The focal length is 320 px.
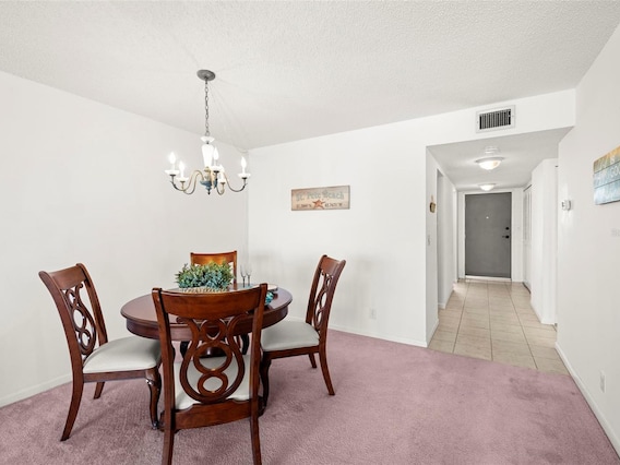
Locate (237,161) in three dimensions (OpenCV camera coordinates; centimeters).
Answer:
(-102, -100, 439)

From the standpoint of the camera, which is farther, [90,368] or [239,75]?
[239,75]

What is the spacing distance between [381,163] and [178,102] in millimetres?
2139

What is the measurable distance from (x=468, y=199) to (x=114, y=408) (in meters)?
8.00

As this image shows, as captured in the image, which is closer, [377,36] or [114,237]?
[377,36]

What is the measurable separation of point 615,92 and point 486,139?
46.3 inches

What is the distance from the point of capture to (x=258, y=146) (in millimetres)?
4391

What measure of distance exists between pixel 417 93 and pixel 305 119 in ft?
3.74

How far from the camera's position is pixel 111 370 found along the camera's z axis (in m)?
1.82

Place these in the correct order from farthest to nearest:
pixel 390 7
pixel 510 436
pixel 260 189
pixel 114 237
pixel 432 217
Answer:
pixel 260 189 → pixel 432 217 → pixel 114 237 → pixel 510 436 → pixel 390 7

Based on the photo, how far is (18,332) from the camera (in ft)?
7.53

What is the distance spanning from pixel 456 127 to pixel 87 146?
3396 millimetres

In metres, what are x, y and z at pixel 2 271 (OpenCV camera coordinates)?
(-2.21, 0.28, 2.22)

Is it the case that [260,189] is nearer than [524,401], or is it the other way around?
[524,401]

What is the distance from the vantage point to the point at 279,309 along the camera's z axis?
6.64ft

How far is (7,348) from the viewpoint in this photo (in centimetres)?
224

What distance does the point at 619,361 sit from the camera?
1.81 metres

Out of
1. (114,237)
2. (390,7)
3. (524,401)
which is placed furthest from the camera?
(114,237)

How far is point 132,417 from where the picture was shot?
2.05 m

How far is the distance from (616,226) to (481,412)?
141 cm

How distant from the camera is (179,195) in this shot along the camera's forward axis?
3.52 meters

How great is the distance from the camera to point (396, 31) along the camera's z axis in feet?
6.03

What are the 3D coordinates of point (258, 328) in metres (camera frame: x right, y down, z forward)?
(-0.25, 0.46, 1.52)
